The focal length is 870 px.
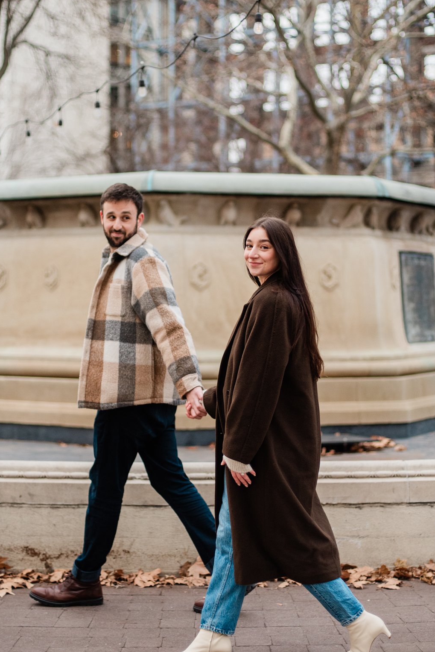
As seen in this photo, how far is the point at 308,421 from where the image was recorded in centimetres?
366

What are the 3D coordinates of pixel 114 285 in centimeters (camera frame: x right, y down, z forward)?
(-54, -21, 451)

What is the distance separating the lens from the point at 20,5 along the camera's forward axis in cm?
1879

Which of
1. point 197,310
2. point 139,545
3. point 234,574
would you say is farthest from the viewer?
point 197,310

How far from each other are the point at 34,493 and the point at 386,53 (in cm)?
1489

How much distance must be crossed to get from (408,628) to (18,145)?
29.3 m

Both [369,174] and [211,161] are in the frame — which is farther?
[211,161]

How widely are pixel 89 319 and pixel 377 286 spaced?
3.83m

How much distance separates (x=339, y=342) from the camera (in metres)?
7.70

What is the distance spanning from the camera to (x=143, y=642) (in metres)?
4.16

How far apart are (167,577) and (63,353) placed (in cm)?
293

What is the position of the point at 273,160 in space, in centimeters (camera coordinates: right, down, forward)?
(198, -586, 3038)

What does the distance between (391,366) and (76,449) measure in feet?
9.13

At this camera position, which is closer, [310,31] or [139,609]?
[139,609]

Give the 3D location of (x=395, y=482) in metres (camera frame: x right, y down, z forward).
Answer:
(1.07, 0.93, 5.22)

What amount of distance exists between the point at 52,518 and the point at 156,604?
88cm

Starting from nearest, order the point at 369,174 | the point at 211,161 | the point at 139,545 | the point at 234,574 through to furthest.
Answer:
the point at 234,574 < the point at 139,545 < the point at 369,174 < the point at 211,161

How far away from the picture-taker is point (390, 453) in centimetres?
674

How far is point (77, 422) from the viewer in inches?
292

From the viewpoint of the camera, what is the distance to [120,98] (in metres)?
34.1

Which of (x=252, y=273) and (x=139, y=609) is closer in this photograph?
(x=252, y=273)

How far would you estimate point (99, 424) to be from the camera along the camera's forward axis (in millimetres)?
4453

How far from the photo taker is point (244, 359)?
349 cm
